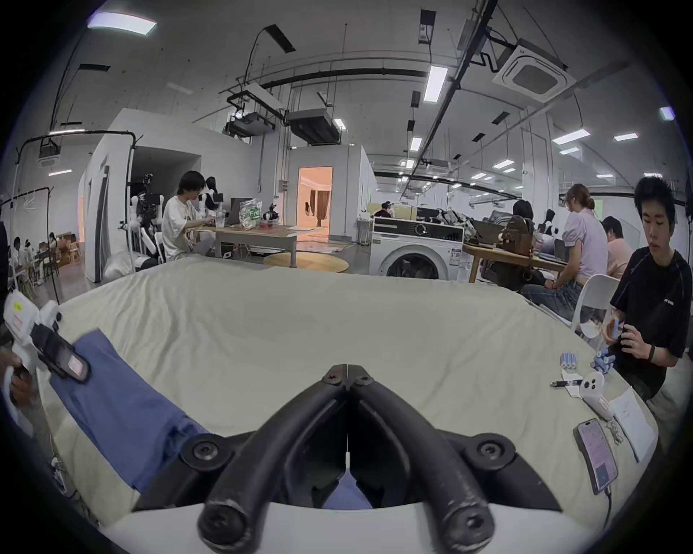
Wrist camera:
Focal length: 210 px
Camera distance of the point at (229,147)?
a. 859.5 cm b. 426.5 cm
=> b
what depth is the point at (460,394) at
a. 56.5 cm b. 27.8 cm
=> b
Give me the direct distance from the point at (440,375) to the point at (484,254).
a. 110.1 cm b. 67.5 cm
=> a
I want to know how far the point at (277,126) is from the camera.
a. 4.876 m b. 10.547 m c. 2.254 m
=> a
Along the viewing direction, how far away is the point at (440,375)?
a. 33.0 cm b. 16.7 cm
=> a
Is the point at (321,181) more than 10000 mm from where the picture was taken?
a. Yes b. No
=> b
